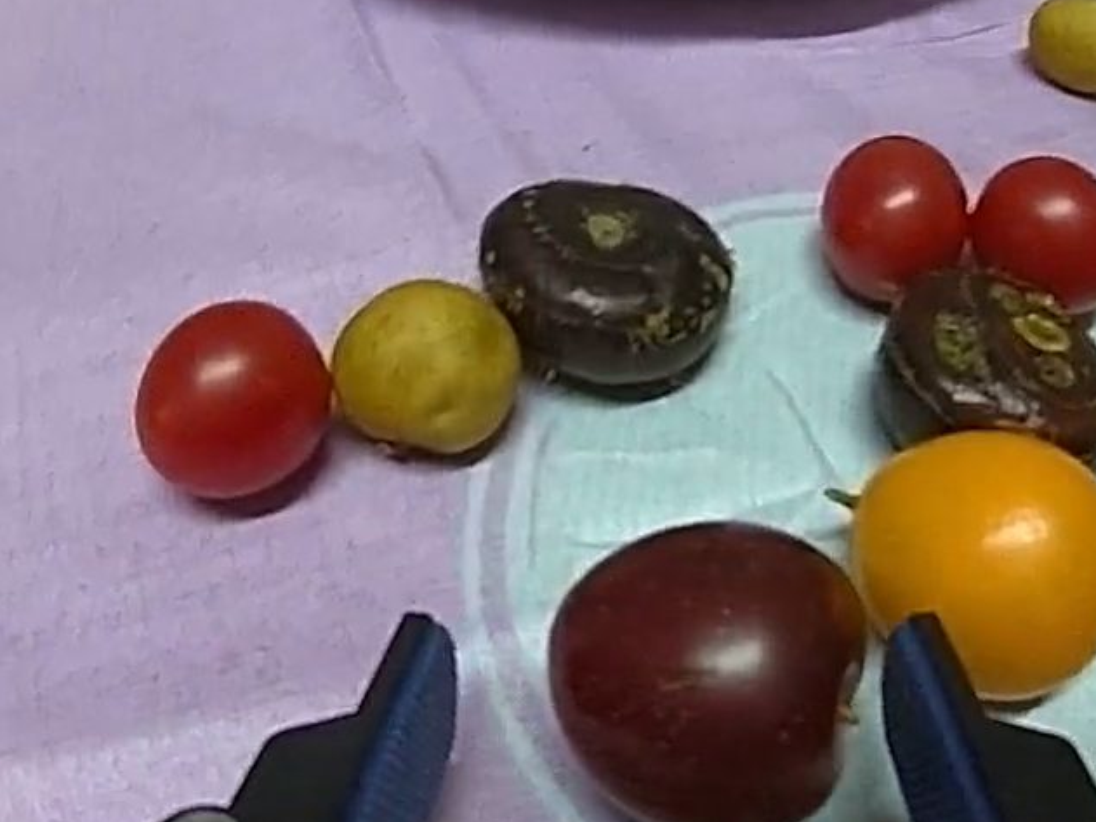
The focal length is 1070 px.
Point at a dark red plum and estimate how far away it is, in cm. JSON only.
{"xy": [707, 678], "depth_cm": 11.1}
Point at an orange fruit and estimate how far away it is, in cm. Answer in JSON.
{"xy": [985, 567], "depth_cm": 12.5}
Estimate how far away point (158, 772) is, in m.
0.124
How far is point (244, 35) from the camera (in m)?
0.236
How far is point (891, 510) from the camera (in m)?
0.134
